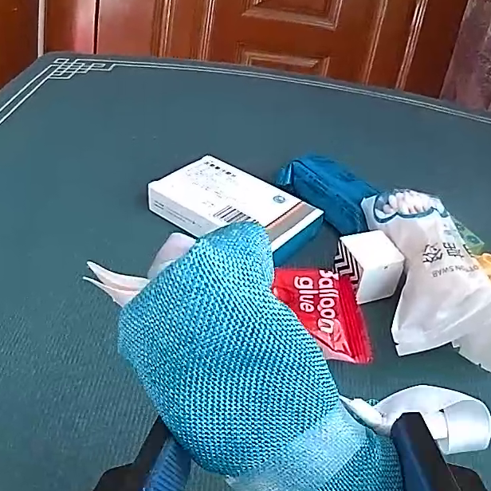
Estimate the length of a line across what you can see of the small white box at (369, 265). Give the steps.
Real size ≈ 4.0 cm
Edges: (361, 233), (378, 299)
Size in the image = sqrt((378 - 361)^2 + (299 - 233)^2) = 68 px
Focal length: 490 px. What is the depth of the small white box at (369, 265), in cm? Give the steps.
Depth = focal length * real size / size in the image = 490 * 4.0 / 68 = 28.8 cm
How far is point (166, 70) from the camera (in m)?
0.529
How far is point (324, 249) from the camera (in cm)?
32.4
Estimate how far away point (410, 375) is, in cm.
25.8
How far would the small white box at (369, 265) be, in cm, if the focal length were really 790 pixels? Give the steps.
Depth = focal length * real size / size in the image = 790 * 4.0 / 68 = 46.5 cm
